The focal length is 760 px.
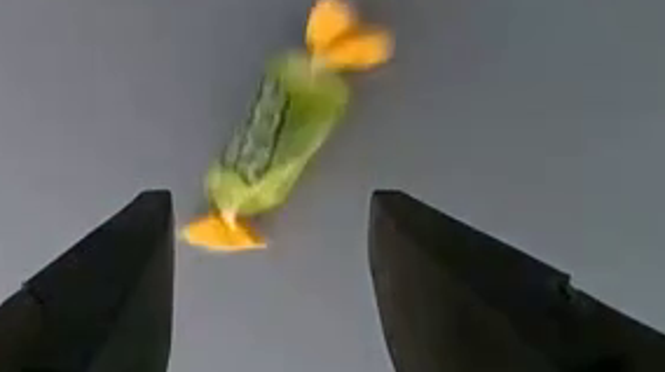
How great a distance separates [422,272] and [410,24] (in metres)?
0.060

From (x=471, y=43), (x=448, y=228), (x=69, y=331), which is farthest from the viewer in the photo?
(x=471, y=43)

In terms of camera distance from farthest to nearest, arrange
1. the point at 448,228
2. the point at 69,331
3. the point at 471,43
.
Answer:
the point at 471,43 → the point at 448,228 → the point at 69,331

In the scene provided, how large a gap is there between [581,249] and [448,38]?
4.9 centimetres

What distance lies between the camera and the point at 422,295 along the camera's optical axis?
9.7cm

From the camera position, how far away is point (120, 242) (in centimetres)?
8.3

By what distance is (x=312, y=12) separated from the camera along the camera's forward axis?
5.50 inches

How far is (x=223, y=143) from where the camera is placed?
0.493 ft

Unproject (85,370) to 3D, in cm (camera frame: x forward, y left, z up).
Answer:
(5.9, 1.9, -1.4)

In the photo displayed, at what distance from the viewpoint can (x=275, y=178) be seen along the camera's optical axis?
0.492ft

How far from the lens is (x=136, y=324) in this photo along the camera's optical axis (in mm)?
75

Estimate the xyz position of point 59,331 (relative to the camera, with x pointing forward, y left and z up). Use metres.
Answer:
(0.064, 0.023, -0.012)

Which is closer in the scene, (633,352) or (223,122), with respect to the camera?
(633,352)

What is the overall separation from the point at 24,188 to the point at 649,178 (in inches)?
4.85

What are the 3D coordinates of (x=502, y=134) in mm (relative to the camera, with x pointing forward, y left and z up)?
(148, -31, 10)

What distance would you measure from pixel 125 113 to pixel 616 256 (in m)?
0.099

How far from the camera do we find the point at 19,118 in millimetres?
149

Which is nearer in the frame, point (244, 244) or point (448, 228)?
point (448, 228)

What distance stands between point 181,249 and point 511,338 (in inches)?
3.80

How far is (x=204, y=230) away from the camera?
15.6 cm

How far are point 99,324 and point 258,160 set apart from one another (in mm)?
86

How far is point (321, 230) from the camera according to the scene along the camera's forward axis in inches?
6.16

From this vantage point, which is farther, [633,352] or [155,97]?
[155,97]
